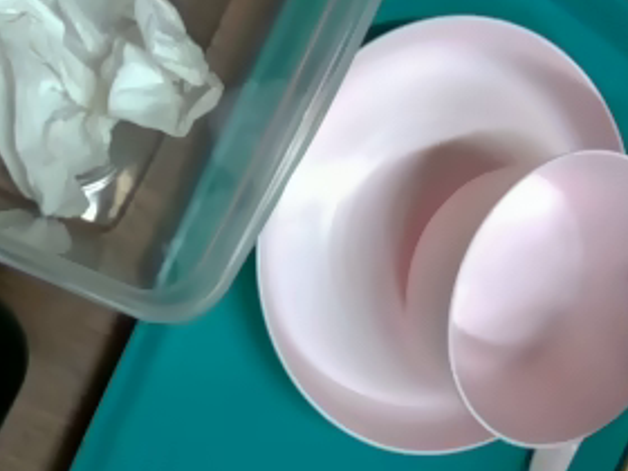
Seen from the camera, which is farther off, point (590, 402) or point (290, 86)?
point (590, 402)
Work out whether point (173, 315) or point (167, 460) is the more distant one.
point (167, 460)
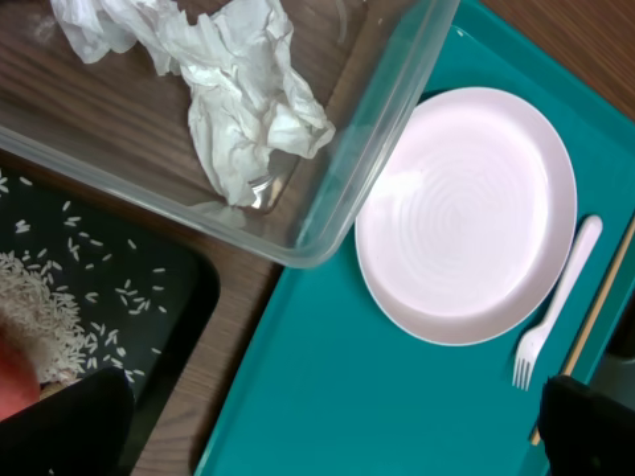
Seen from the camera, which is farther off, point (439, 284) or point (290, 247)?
point (439, 284)
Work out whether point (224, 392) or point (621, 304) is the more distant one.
point (621, 304)
